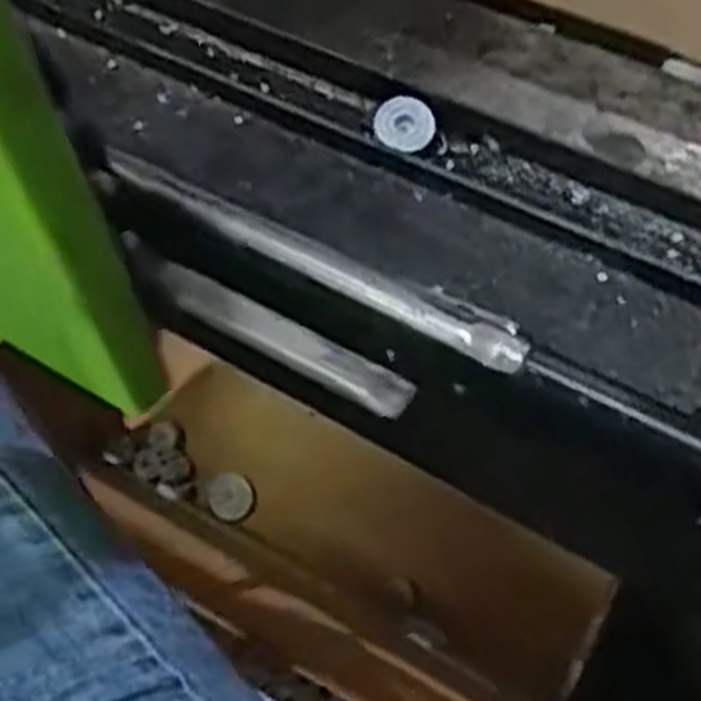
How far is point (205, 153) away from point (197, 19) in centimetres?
9.7

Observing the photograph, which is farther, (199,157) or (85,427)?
(85,427)

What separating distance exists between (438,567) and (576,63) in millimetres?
652

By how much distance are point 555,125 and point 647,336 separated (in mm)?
110

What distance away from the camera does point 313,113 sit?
1.677ft

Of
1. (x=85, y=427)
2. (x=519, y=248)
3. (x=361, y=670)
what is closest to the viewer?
(x=519, y=248)

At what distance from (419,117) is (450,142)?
0.76 inches

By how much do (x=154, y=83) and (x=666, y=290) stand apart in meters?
0.287

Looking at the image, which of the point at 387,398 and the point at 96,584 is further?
the point at 96,584

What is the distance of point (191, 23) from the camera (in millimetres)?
559

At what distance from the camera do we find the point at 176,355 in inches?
35.33

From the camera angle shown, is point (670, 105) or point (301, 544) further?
point (301, 544)

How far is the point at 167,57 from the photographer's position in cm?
53.6

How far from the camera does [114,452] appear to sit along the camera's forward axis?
921 millimetres

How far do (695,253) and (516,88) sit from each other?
0.391ft

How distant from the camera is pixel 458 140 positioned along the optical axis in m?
0.491

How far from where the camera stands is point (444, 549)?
39.75 inches

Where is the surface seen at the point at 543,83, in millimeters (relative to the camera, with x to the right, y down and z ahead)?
(94, -130, 487)

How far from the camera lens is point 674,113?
1.539ft

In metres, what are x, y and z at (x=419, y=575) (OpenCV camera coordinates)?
(0.073, 0.236, 1.022)

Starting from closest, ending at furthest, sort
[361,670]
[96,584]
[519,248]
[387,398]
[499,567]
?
[387,398] → [96,584] → [519,248] → [361,670] → [499,567]

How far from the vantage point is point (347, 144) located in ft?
1.615

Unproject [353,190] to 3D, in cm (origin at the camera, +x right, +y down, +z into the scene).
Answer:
(0.2, -7.8, 48.4)
